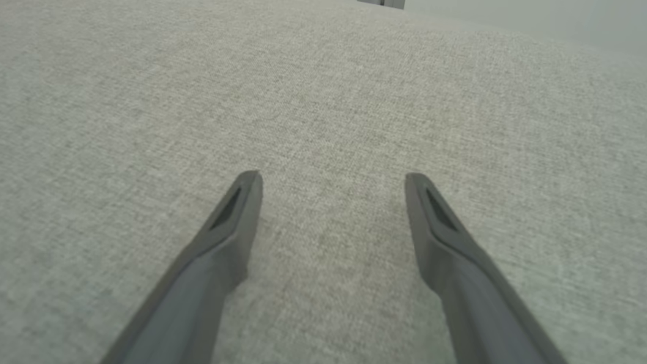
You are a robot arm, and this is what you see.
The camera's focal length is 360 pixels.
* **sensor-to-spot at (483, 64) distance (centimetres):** 18.4
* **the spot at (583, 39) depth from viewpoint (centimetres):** 48.3
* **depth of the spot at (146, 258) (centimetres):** 9.8
